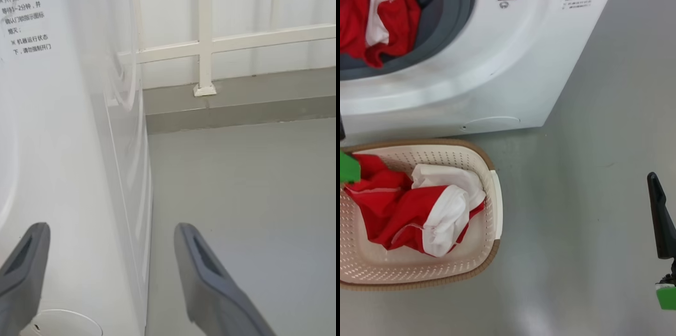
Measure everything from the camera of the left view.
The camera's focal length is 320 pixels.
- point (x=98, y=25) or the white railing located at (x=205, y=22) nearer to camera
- point (x=98, y=25)
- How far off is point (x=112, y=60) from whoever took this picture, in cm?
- 30.1 cm
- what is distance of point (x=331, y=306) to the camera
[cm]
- 50.4 cm
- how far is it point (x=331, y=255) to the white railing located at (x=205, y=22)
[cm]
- 60.6 cm
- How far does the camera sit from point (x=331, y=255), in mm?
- 582 mm
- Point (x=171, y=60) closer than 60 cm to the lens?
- nope
